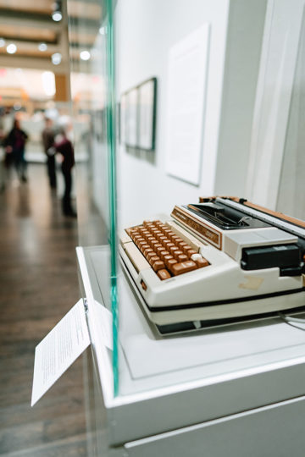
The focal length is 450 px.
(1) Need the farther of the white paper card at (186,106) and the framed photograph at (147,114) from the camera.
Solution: framed photograph
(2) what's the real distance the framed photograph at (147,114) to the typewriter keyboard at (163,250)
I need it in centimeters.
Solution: 170
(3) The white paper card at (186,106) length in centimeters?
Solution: 65
